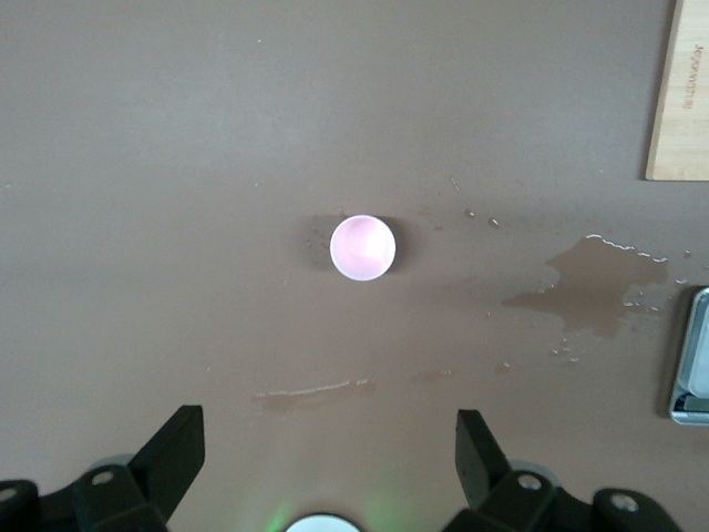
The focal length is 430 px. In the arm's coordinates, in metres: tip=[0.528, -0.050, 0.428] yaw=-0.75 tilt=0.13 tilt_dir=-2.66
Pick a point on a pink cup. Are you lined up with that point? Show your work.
Pink cup: at (362, 244)
Going straight down, the gripper lands at: (364, 250)
Offset right in the picture: about -0.003 m
Offset up in the picture: about 0.009 m
Picture right, in the arm's axes = (cos(yaw), sin(yaw)) = (cos(-0.75), sin(-0.75)) = (0.732, -0.682)
Picture up, in the arm's axes = (-sin(yaw), cos(yaw)) = (0.682, 0.732)
Move = offset right * picture right + offset up * picture up = -0.003 * (0.732, -0.682) + 0.009 * (0.682, 0.732) = (0.004, 0.009) m
Target = tip + move = (0.528, -0.050) + (0.004, 0.009) = (0.532, -0.041) m
Length of the move = sqrt(0.004^2 + 0.009^2) = 0.010 m
Lined up (within 0.02 m)? 0.010 < 0.02, so yes
